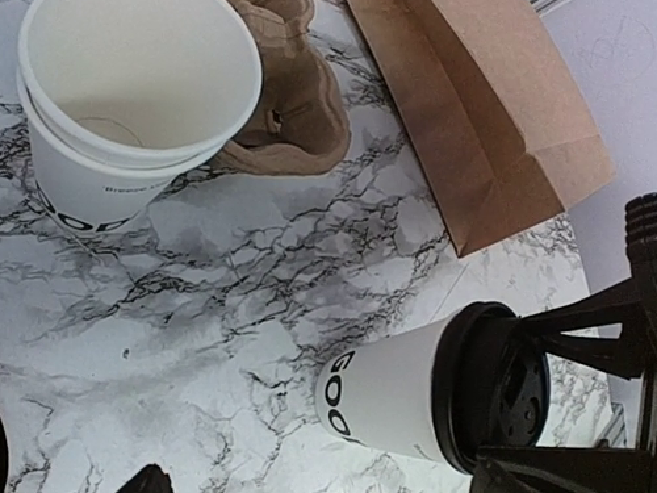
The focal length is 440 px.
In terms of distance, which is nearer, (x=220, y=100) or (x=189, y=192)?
(x=220, y=100)

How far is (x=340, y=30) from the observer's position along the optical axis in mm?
409

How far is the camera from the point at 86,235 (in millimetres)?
218

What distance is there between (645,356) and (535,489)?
0.089 m

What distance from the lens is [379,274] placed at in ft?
1.124

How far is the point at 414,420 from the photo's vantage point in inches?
7.49

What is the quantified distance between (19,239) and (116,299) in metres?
0.063

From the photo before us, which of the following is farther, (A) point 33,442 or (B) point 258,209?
(B) point 258,209

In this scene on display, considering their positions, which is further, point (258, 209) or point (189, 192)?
point (258, 209)

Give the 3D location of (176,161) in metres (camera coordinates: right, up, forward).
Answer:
(-0.048, 0.027, 0.133)

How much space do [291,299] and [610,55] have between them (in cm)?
69.7

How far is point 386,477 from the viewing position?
0.959 ft

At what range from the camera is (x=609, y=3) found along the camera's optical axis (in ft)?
1.930

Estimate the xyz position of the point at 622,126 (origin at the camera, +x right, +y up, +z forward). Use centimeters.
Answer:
(48.8, 20.0, 61.0)

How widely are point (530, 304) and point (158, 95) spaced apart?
0.447 m

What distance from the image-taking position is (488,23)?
1.259 ft

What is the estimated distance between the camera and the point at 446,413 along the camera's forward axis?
6.89 inches

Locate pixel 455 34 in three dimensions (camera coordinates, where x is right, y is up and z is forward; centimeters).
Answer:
(11.1, 18.5, 34.9)

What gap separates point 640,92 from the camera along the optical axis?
0.577 metres

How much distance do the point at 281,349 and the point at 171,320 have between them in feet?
0.240

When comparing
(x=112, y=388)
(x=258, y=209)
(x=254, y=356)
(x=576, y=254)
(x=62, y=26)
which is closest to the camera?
(x=62, y=26)

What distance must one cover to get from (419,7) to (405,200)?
190 millimetres

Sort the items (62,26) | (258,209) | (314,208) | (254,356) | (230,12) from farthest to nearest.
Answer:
(314,208) → (258,209) → (254,356) → (230,12) → (62,26)
